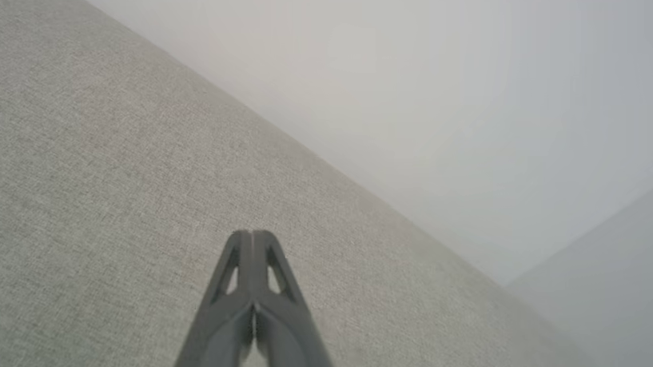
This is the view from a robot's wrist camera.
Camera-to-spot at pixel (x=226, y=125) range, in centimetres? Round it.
36 centimeters

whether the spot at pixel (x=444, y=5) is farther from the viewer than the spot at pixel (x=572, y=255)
no

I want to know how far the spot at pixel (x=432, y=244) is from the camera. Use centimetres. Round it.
49 centimeters

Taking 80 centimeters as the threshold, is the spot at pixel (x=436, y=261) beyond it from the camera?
no

